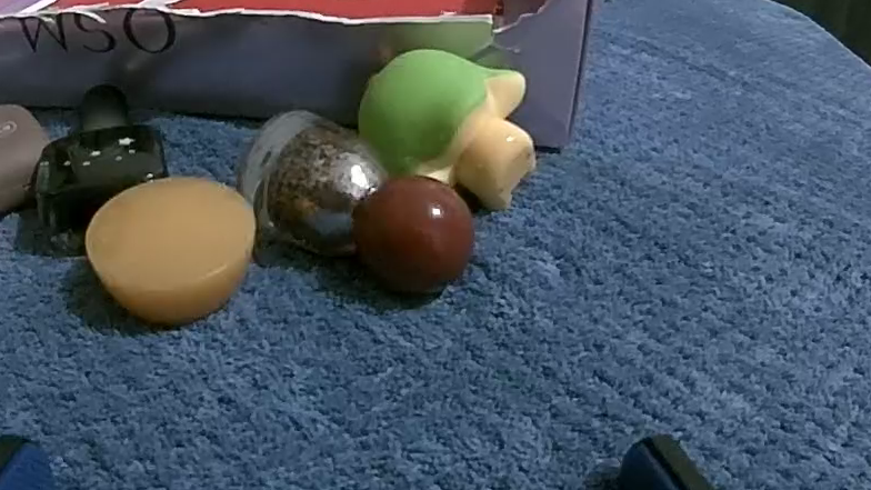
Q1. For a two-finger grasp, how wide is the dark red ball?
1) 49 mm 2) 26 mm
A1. 2

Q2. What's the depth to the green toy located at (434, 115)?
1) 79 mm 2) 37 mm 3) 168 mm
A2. 3

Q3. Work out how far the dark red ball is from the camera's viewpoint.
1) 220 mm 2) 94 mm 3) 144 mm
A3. 3

